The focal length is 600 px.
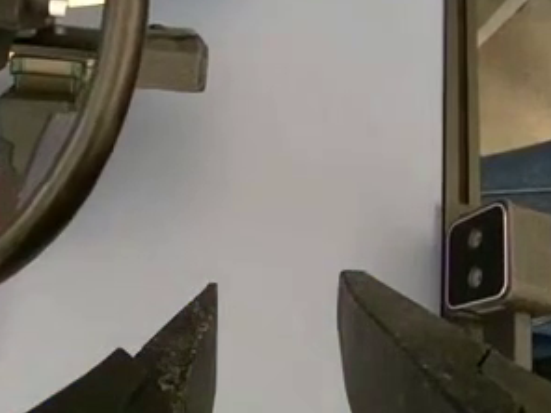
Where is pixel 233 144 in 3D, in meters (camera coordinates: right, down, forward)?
(-0.022, -0.032, 0.310)

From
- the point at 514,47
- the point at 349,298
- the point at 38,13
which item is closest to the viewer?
the point at 349,298

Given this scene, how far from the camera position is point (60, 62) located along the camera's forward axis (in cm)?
22.9

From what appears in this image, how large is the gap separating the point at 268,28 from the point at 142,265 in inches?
6.10

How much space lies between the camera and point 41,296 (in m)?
0.260

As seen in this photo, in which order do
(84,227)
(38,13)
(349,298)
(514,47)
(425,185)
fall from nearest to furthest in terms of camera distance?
(349,298) → (38,13) → (84,227) → (425,185) → (514,47)

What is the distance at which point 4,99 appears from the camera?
223 millimetres

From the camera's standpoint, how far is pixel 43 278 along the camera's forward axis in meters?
0.263

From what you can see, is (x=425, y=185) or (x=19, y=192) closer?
(x=19, y=192)

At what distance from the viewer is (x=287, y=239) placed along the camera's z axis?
299 mm

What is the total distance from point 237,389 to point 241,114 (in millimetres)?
139

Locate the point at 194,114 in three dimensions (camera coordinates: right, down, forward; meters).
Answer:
(-0.043, -0.048, 0.311)

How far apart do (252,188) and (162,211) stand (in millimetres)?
47

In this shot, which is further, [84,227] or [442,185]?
[442,185]

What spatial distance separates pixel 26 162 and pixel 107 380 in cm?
20.2

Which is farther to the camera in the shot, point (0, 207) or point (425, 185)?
point (425, 185)

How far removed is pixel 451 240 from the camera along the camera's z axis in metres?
0.302

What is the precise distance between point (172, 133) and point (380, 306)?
230 millimetres

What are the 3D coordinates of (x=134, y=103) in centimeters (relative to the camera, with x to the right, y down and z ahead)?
(-7.3, -5.3, 30.5)

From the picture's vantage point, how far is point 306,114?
1.072 feet

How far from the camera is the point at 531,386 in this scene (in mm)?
69

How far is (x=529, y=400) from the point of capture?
6.5 cm

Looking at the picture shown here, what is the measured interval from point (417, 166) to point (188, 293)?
0.464 ft
